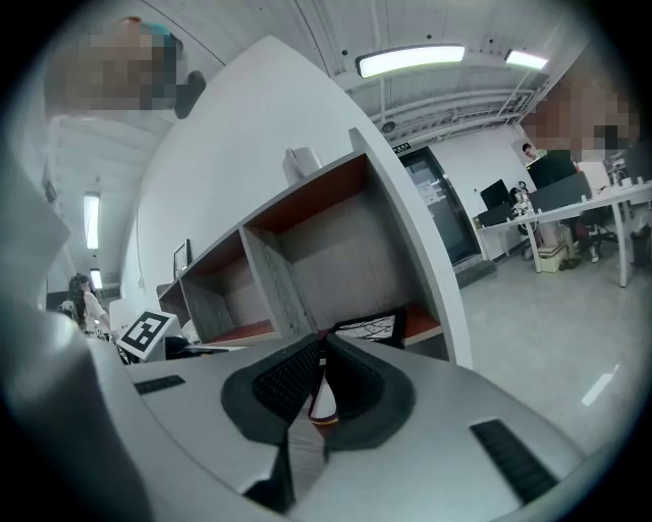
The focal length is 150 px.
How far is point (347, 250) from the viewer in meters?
0.343

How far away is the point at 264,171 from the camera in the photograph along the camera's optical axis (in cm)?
40.9

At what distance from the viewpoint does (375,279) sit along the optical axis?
12.82 inches

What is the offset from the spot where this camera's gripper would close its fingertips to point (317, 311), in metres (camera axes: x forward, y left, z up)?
(0.262, 0.012, -0.078)

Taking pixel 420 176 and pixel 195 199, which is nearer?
pixel 195 199

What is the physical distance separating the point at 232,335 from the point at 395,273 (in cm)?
43.0

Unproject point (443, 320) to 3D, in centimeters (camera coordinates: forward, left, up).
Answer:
(17.3, -16.3, -8.6)

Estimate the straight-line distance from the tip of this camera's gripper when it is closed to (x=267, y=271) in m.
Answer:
0.211

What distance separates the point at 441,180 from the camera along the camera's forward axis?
8.107 ft

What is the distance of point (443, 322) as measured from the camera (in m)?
0.173

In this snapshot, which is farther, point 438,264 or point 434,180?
point 434,180

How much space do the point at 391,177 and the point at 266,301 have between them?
0.362 metres

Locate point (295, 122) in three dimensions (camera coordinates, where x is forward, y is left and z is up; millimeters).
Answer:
(375, 89, 414)

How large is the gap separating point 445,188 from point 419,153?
0.925 meters

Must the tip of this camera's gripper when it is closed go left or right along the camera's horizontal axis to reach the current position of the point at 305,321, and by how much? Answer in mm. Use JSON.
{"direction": "left", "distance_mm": 38}

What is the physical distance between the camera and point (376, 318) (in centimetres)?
28.2

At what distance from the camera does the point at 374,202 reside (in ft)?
1.052

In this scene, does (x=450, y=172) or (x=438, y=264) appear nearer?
(x=438, y=264)

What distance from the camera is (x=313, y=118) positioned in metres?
0.358

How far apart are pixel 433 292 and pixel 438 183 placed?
3.529m

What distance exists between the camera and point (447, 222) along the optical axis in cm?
250.0

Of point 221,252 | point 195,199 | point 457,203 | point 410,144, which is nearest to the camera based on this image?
point 221,252

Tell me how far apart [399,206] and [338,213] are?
176 mm

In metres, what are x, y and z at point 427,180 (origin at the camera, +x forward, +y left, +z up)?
(2.584, -2.070, 1.572)

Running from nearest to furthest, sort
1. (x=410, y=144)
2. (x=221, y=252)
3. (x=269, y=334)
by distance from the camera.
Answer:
(x=269, y=334)
(x=221, y=252)
(x=410, y=144)

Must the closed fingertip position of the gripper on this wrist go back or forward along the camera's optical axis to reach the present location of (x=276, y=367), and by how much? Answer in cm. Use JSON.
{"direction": "back", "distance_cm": 4.7}

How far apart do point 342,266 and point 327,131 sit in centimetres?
36.5
